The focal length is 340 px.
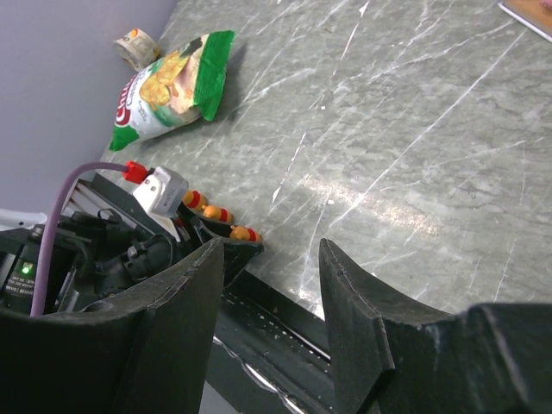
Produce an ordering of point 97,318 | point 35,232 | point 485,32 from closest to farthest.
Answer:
point 97,318
point 35,232
point 485,32

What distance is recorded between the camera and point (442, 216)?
36.1 centimetres

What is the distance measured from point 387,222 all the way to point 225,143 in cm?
30.7

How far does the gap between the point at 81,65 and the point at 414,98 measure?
67.9 cm

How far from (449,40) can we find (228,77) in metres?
0.363

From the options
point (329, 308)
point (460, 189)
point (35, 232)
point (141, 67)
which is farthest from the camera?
point (141, 67)

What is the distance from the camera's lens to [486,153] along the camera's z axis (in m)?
0.355

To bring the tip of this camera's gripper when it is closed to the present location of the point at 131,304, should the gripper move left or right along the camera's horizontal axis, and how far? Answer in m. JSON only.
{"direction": "left", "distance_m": 0.029}

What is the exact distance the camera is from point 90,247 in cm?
34.4

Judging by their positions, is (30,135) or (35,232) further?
(30,135)

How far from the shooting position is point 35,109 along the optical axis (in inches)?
26.61

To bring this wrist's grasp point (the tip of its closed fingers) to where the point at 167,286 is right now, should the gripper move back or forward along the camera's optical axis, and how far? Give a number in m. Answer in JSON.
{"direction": "back", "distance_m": 0.060}

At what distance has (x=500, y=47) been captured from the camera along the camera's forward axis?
377 mm

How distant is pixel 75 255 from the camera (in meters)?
0.328

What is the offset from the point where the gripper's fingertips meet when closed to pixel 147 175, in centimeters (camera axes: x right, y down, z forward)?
(-13.7, -5.0, 20.6)

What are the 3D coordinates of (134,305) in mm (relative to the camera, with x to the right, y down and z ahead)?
(-33, 22, 75)

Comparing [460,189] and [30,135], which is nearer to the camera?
[460,189]

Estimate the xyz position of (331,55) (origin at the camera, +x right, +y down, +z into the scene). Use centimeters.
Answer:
(7.2, -22.2, 50.0)

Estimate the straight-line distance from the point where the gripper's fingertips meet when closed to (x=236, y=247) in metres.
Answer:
0.278

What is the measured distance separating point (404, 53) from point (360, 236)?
0.809ft

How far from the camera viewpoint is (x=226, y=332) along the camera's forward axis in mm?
462

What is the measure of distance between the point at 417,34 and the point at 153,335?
0.488 m

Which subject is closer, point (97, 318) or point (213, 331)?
point (97, 318)

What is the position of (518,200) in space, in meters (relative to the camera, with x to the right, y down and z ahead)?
(0.232, -0.005, 0.329)

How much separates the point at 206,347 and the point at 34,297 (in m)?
0.270

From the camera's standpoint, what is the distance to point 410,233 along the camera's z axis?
14.72 inches

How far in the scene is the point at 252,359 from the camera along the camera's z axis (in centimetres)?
43.0
